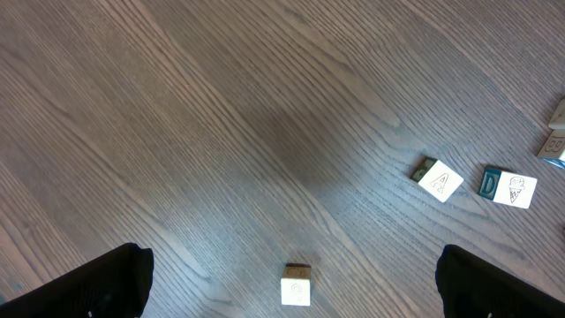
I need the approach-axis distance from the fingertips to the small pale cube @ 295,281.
144 mm
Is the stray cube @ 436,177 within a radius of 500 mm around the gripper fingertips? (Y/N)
Y
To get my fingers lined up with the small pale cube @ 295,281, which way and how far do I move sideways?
13 mm to the right
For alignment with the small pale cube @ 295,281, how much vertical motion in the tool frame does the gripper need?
176 mm down
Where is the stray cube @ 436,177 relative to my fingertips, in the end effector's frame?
146 mm to the right, then 63 mm down, then 165 mm forward
